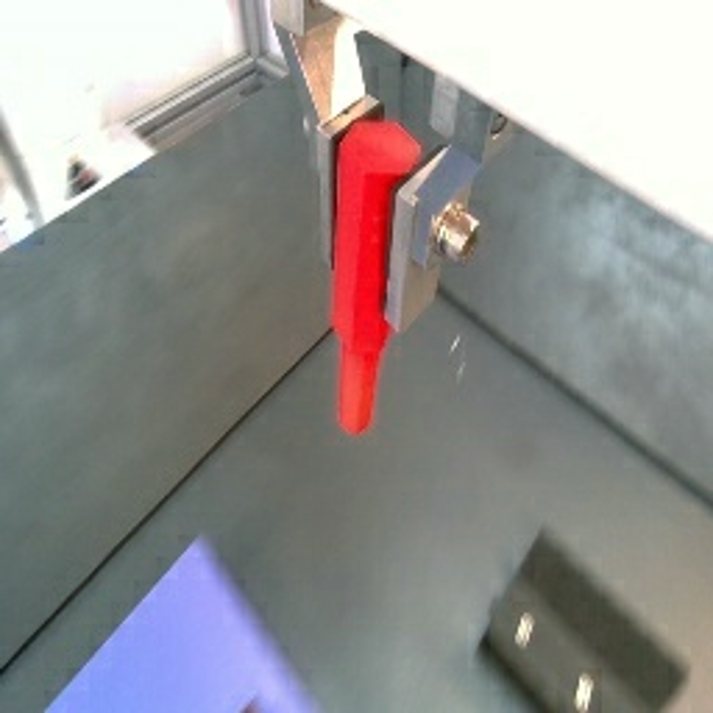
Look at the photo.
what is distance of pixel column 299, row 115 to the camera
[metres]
0.493 m
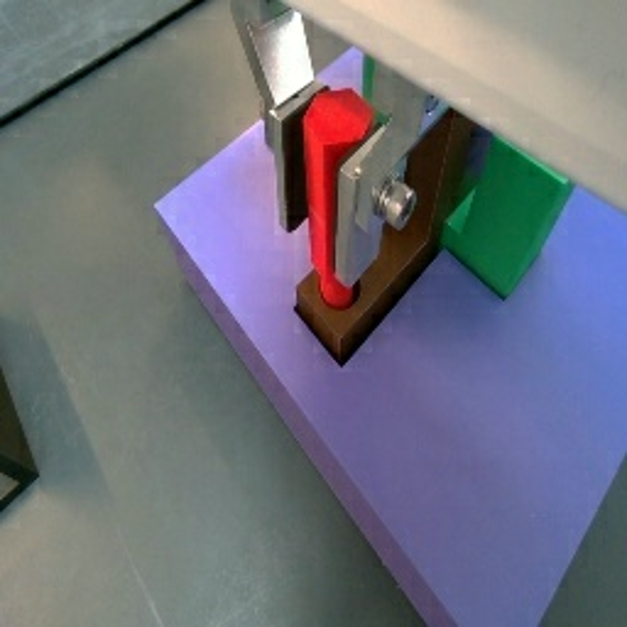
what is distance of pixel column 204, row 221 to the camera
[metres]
0.214 m
